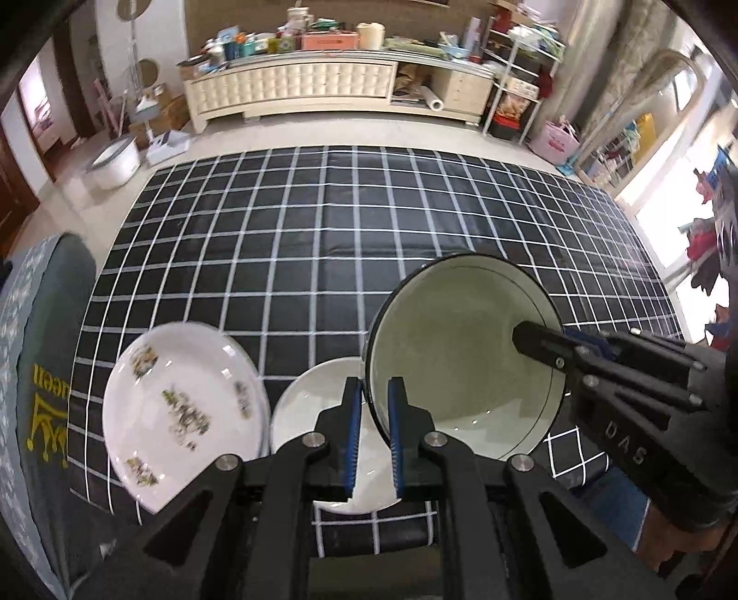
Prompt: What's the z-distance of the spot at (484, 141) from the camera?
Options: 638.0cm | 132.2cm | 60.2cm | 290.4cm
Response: 132.2cm

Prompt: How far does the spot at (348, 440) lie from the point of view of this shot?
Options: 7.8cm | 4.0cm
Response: 7.8cm

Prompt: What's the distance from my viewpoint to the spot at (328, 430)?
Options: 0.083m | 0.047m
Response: 0.083m

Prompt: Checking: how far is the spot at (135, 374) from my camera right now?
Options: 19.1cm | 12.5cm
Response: 19.1cm

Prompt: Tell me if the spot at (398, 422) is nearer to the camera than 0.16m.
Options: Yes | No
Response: Yes

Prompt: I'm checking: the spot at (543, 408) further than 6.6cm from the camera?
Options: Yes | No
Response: Yes

